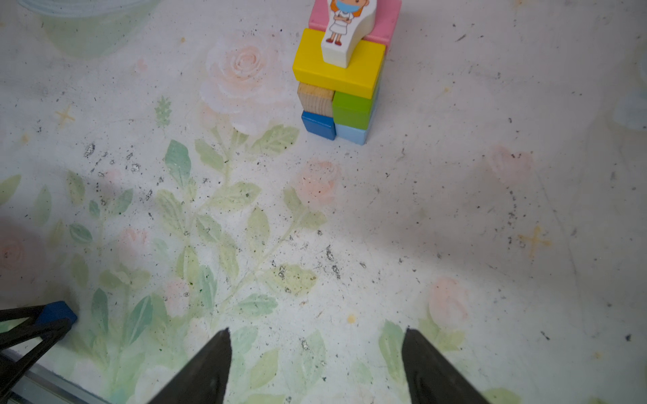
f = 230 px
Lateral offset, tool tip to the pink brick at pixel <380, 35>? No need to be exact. From here, 2 in to the right.
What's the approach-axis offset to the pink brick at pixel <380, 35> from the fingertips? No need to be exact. 5 in in the pointing direction.
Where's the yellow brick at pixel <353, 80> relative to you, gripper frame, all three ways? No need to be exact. The yellow brick at pixel <353, 80> is 1 in to the right, 4 in up and 5 in forward.
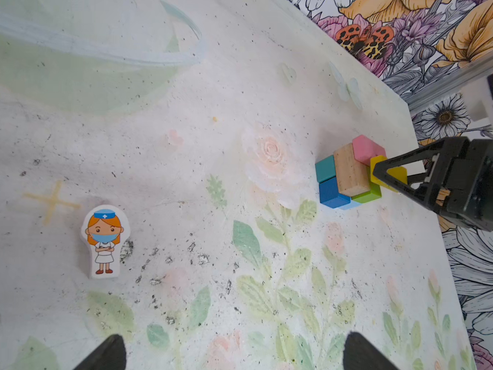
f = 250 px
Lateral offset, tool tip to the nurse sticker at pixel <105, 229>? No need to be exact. From here, 4 in to the left.
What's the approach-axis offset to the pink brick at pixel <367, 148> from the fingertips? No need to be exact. 10 in in the pointing direction.
